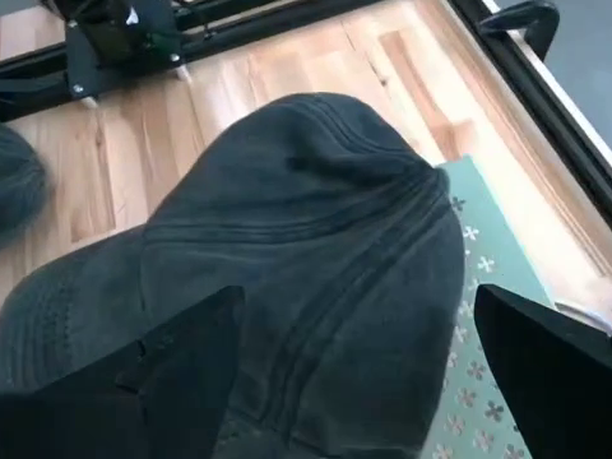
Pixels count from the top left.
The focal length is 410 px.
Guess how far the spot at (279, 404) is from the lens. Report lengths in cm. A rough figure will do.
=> 13 cm.
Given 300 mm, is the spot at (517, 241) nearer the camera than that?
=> yes
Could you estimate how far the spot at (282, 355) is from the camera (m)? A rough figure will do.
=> About 0.12 m from the camera.
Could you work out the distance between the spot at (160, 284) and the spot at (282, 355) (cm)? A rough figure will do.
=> About 6 cm apart.
